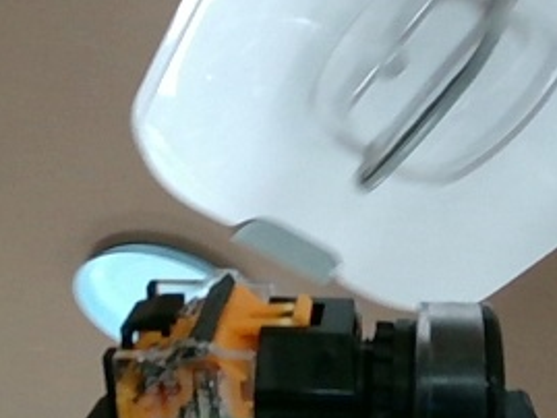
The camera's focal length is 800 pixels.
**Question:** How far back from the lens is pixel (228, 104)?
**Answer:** about 415 millimeters

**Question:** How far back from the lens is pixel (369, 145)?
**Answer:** about 410 millimeters

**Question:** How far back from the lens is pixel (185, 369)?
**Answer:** about 141 millimeters

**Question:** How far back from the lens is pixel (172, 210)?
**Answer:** about 744 millimeters

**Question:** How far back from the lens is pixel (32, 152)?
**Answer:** about 734 millimeters

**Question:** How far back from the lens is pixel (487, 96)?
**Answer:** about 370 millimeters

